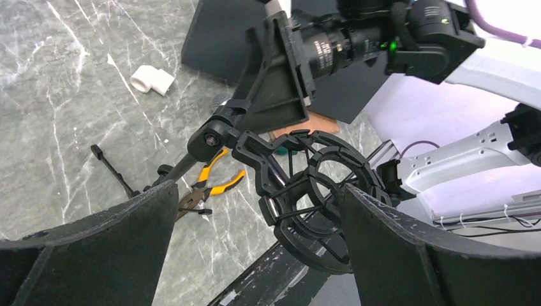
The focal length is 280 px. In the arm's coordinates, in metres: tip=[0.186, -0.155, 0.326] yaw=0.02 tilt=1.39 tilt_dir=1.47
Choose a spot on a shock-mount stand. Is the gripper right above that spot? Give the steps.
Shock-mount stand: pixel (252, 150)
Going straight down, the gripper lands at: (142, 251)
Gap right in the image ~ 0.005 m
Gap up in the image ~ 0.032 m
Image right, in the arm's axes = (cos(yaw), sin(yaw)) = (cos(0.02), sin(0.02)) = (1.000, 0.020)
Image up, in the arm's axes = (-sin(yaw), cos(yaw)) = (-0.020, 1.000)
Move = gap right * image right + gap up * image up = 0.005 * (1.000, 0.020) + 0.032 * (-0.020, 1.000) = (0.004, 0.032) m
Target = tip + move = (0.186, -0.155) + (0.004, 0.032) = (0.190, -0.123) m
Length of the move = sqrt(0.004**2 + 0.032**2) = 0.032 m
Lined up (within 0.02 m)? 0.032 >= 0.02, so no
